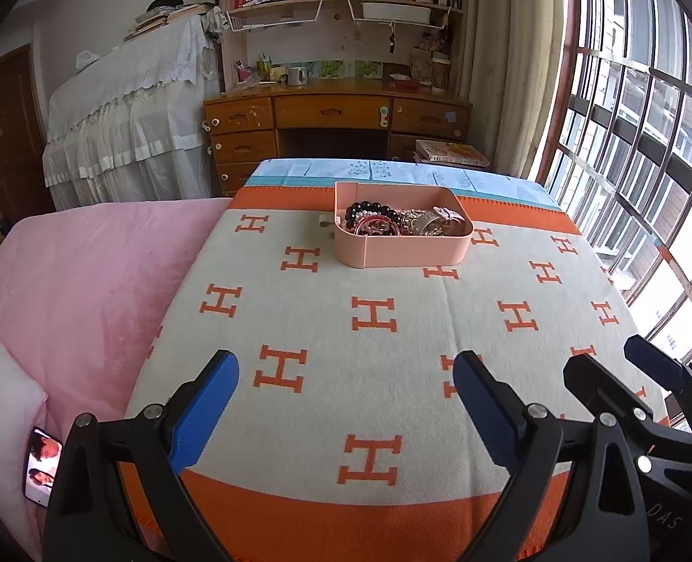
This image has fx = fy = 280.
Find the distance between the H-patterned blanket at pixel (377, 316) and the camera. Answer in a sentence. The H-patterned blanket at pixel (377, 316) sits about 294 mm away.
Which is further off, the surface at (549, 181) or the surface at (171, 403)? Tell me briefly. The surface at (549, 181).
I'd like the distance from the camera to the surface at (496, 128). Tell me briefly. 836 mm from the camera.
